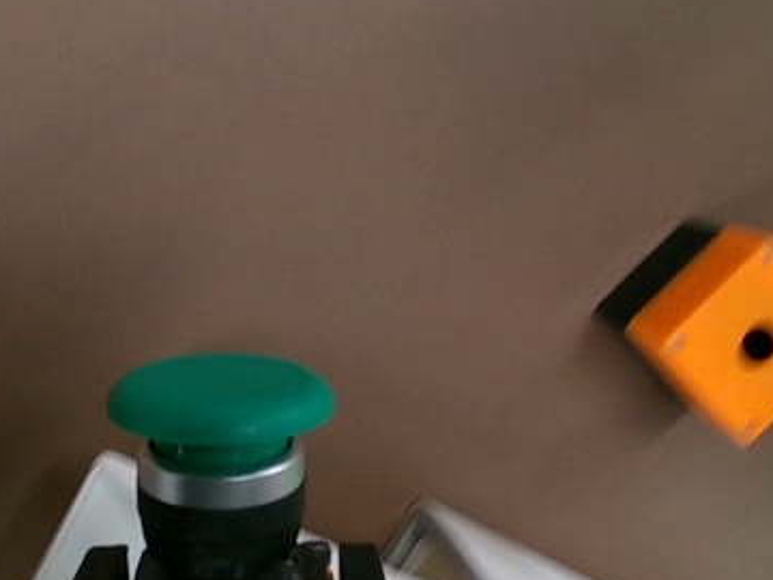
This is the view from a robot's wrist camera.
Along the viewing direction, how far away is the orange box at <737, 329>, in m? about 0.391 m
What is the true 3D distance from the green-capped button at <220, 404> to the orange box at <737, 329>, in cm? about 34.2 cm
